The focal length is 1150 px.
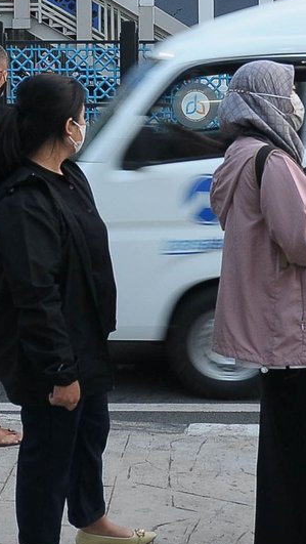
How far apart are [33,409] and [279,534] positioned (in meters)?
0.89

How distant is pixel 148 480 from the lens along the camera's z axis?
492 cm

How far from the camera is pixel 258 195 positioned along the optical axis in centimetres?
344

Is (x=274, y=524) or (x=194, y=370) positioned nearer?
(x=274, y=524)

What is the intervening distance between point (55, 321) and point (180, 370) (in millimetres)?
3119

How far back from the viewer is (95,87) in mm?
15274

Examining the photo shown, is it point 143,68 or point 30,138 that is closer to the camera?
point 30,138

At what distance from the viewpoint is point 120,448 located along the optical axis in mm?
5389

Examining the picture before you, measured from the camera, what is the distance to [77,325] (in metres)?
3.61

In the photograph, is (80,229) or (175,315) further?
(175,315)

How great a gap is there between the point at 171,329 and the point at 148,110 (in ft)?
3.98

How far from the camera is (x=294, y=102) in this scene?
138 inches

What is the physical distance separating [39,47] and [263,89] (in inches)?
477

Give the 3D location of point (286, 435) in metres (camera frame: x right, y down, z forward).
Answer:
(0.41, 0.51, 3.59)

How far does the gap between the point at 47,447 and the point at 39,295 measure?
1.80 feet

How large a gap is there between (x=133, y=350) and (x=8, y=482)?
83.2 inches

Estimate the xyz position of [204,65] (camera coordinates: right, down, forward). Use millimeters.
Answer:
(280, -1129, 6280)

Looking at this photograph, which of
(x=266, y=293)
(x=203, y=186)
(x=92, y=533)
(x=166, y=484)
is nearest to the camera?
(x=266, y=293)

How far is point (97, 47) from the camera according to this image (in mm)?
15221

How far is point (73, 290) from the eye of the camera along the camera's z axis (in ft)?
11.8

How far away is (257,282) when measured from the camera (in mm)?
3501

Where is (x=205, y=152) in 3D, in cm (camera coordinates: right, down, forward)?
(28, -65, 625)

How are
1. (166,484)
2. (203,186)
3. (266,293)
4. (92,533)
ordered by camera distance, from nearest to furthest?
(266,293) → (92,533) → (166,484) → (203,186)
